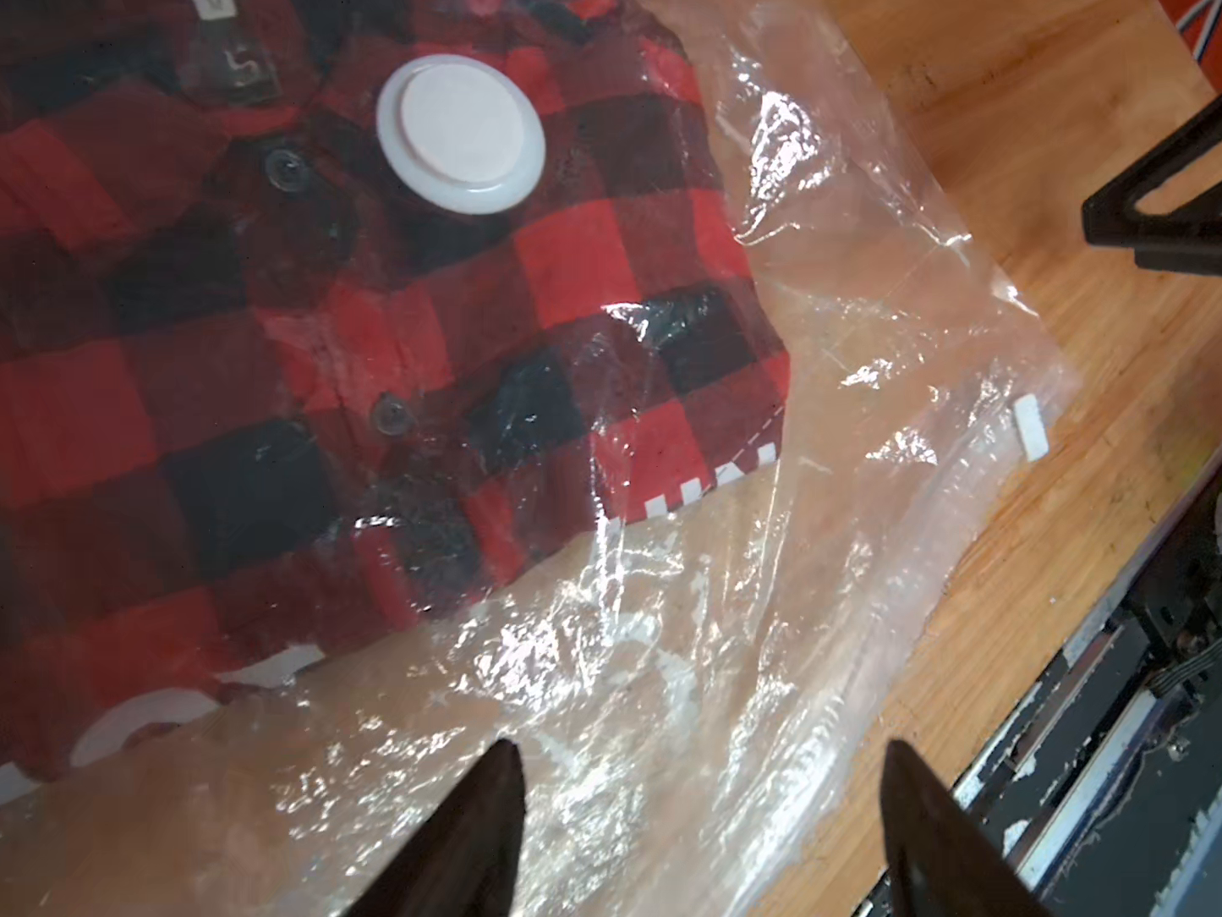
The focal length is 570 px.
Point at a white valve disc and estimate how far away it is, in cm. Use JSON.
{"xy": [462, 137], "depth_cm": 18.3}
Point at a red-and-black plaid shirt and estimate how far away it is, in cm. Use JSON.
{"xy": [139, 352], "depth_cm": 15.9}
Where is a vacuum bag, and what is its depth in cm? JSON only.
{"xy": [666, 590], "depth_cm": 23.5}
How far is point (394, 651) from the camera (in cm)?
20.2
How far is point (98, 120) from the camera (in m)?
0.157
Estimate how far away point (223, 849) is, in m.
0.180
